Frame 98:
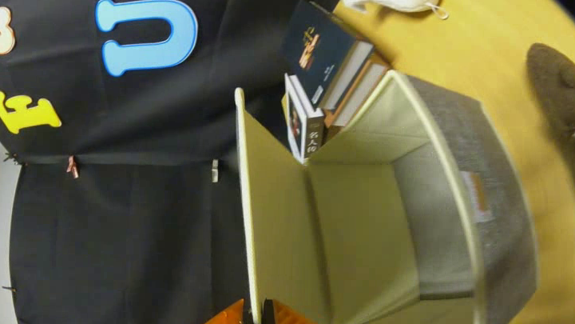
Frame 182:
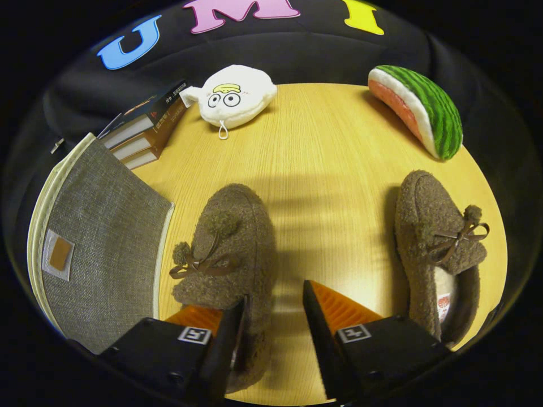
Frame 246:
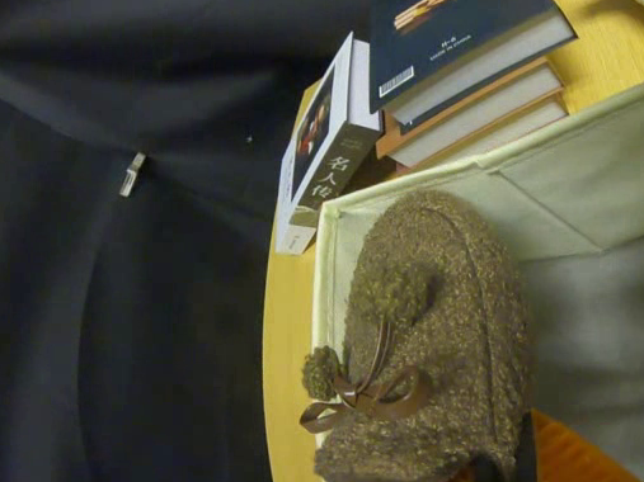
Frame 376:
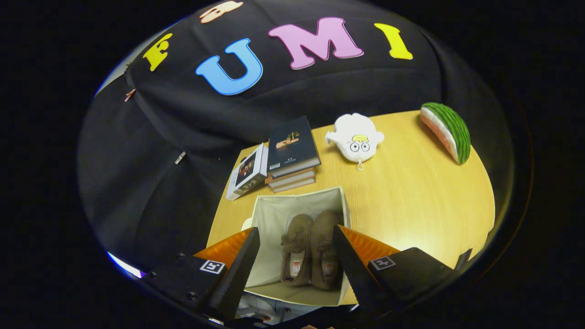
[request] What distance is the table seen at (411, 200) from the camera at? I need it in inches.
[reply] 12.7 inches
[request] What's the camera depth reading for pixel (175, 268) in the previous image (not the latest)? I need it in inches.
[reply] 39.5 inches
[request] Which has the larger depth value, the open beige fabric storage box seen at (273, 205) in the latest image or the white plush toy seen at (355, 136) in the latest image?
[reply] The white plush toy
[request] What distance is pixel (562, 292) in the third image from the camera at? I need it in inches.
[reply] 10.2 inches
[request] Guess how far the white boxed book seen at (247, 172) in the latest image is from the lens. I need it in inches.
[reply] 22.4 inches
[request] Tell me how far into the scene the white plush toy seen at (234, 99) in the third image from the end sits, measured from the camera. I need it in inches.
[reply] 11.1 inches
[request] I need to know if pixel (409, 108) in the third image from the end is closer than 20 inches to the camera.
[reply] Yes
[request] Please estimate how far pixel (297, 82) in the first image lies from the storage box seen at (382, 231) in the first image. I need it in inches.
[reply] 15.7 inches
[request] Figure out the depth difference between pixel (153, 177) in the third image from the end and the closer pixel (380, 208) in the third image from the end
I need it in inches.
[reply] 4.8 inches
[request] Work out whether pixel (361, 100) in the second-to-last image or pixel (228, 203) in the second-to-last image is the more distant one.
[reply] Pixel (228, 203) in the second-to-last image
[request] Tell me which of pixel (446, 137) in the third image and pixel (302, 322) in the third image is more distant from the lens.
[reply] Pixel (302, 322) in the third image
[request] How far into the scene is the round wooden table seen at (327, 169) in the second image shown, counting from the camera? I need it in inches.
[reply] 9.8 inches
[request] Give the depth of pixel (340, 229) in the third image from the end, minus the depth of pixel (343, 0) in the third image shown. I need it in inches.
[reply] -17.0 inches
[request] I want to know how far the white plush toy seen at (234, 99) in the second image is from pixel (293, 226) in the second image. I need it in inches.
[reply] 10.7 inches
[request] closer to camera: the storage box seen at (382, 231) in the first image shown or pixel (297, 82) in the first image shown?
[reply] The storage box seen at (382, 231) in the first image shown
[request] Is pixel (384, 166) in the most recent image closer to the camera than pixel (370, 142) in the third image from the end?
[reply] No
